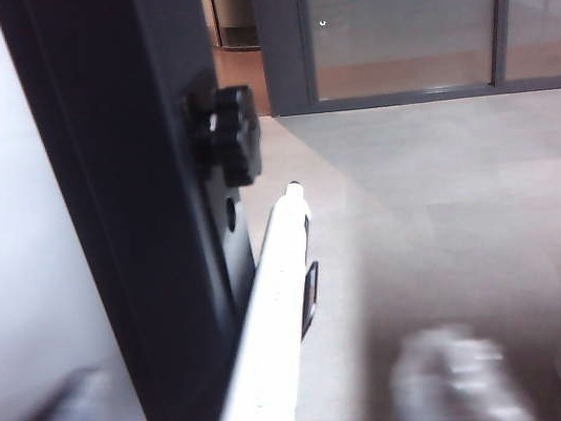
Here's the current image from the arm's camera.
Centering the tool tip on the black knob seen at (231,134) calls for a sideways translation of 0.5 cm left.
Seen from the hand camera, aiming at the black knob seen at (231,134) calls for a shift up.
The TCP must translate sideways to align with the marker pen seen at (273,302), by 0.3 cm right.
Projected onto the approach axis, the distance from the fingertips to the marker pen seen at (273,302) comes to 2.7 cm.
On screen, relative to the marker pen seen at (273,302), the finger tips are lower.
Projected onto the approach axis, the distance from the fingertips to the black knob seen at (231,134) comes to 3.0 cm.
